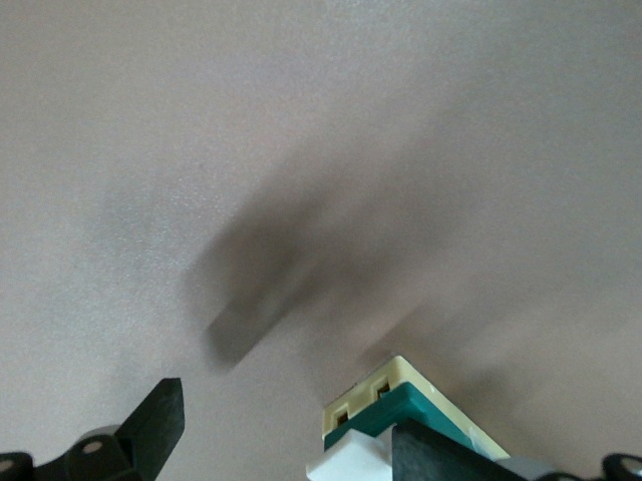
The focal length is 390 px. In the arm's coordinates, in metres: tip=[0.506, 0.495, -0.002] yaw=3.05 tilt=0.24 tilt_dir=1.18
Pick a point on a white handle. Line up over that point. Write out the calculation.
White handle: at (352, 460)
Going straight down, the gripper lands at: (297, 383)
Gap right in the picture ≈ 0.022 m
Gap up in the picture ≈ -0.003 m
Picture right, in the arm's axes = (cos(yaw), sin(yaw)) = (cos(3.05), sin(3.05)) = (-0.996, 0.091)
Picture up, in the arm's axes = (-sin(yaw), cos(yaw)) = (-0.091, -0.996)
Move = gap right × picture right + gap up × picture up = 0.022 × (-0.996, 0.091) + (-0.003) × (-0.091, -0.996) = (-0.022, 0.005) m
Goal = tip + move = (0.506, 0.495) + (-0.022, 0.005) = (0.484, 0.500) m
Distance to move = √((-0.022)² + 0.005²) = 0.023 m
Already lined up (within 0.02 m)? 0.023 ≥ 0.02, so no
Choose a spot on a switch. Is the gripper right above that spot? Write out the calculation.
Switch: at (401, 411)
Going straight down, the gripper lands at: (297, 383)
Gap right in the picture ≈ 0.039 m
Gap up in the picture ≈ 0.011 m, ignoring height (the point only appears below the landing spot because of the viewpoint)
Picture right, in the arm's axes = (cos(yaw), sin(yaw)) = (cos(3.05), sin(3.05)) = (-0.996, 0.091)
Picture up, in the arm's axes = (-sin(yaw), cos(yaw)) = (-0.091, -0.996)
Move = gap right × picture right + gap up × picture up = 0.039 × (-0.996, 0.091) + 0.011 × (-0.091, -0.996) = (-0.040, -0.007) m
Goal = tip + move = (0.506, 0.495) + (-0.040, -0.007) = (0.466, 0.488) m
Distance to move = √((-0.040)² + (-0.007)²) = 0.041 m
Lined up (within 0.02 m)? 0.041 ≥ 0.02, so no
